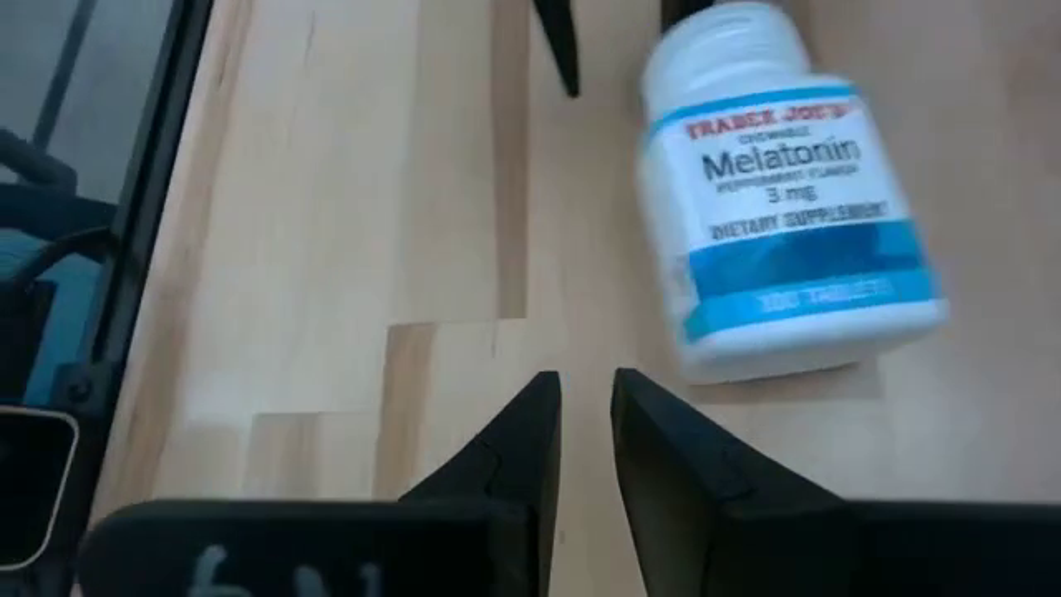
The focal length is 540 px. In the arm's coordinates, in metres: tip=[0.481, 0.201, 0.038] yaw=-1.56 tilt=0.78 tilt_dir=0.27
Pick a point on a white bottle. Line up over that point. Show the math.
White bottle: pixel (801, 289)
Spot straight below the gripper: (616, 423)
Error right in the image ≈ 0.042 m
Error up in the image ≈ 0.018 m
Image right, in the arm's axes = (cos(yaw), sin(yaw)) = (cos(-1.56), sin(-1.56)) = (0.011, -1.000)
Image up, in the arm's axes = (-sin(yaw), cos(yaw)) = (1.000, 0.011)
Move = error right × image right + error up × image up = 0.042 × (0.011, -1.000) + 0.018 × (1.000, 0.011) = (0.018, -0.042) m
New position = tip + move = (0.481, 0.201) + (0.018, -0.042) = (0.499, 0.159) m
Distance to move = √(0.018² + (-0.042)²) = 0.046 m
Lined up before moving (within 0.02 m)? 0.046 ≥ 0.02, so no
